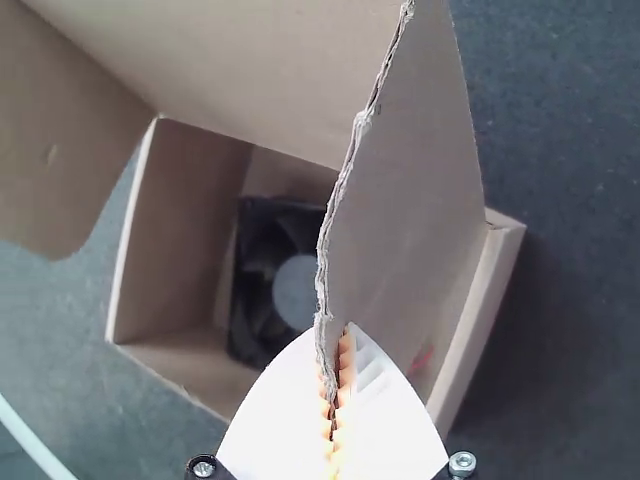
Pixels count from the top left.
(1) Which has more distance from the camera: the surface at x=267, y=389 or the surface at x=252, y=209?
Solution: surface at x=252, y=209
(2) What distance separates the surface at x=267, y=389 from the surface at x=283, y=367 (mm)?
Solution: 8
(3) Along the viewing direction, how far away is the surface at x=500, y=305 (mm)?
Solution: 277
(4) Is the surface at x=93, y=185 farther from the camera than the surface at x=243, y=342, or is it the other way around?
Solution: surface at x=243, y=342
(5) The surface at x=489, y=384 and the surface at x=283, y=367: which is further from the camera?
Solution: surface at x=489, y=384
